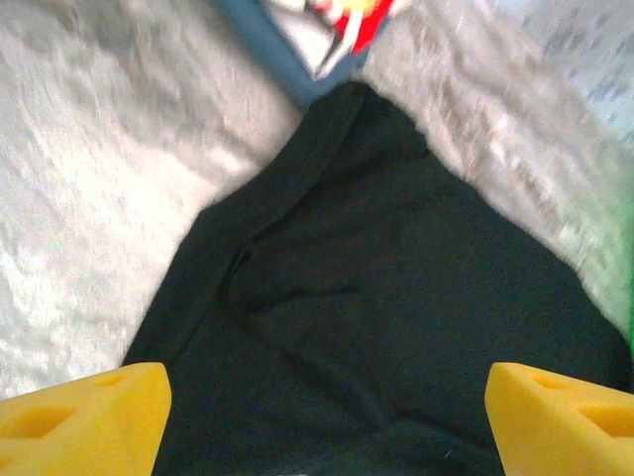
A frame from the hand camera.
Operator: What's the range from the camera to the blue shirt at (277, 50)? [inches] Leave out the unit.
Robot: 12.0
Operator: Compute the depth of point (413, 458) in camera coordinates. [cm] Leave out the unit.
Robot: 35.8
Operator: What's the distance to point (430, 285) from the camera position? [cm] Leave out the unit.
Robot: 39.6
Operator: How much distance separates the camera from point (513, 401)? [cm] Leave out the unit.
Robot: 8.2
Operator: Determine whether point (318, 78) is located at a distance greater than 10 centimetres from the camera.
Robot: Yes
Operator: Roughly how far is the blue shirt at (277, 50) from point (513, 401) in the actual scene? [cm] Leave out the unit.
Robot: 29.7
